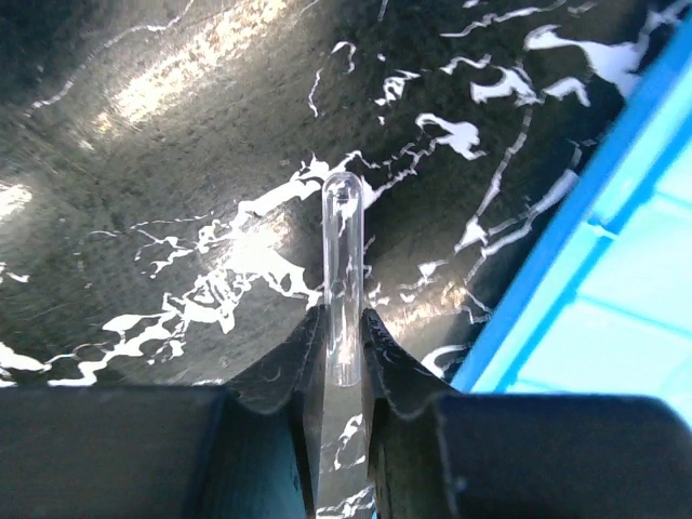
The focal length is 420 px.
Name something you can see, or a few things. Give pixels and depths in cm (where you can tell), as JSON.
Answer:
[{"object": "blue lid", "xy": [606, 270], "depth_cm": 14.6}, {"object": "black marbled table", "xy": [163, 161], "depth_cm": 13.7}, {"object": "clear test tube", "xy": [342, 248]}]

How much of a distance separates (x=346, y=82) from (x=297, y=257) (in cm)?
6.1

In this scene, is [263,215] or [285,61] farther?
[263,215]

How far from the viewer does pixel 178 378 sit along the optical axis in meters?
0.179

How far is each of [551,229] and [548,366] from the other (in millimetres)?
59

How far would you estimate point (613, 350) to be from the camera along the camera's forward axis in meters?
0.162

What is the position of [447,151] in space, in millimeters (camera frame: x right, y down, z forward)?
(32, -36, 135)

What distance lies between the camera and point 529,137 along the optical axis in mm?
133

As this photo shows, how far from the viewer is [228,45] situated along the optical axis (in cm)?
12.1

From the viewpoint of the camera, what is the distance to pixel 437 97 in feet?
0.419

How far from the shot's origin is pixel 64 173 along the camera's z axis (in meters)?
0.139

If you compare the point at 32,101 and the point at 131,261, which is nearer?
the point at 32,101

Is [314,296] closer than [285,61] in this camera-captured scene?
No

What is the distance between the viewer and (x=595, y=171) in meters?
0.129

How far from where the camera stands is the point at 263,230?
14.8 cm

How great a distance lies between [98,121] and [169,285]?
61 millimetres

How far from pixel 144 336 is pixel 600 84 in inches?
7.25

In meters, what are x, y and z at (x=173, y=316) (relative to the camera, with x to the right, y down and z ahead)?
(-0.068, 0.021, 0.165)
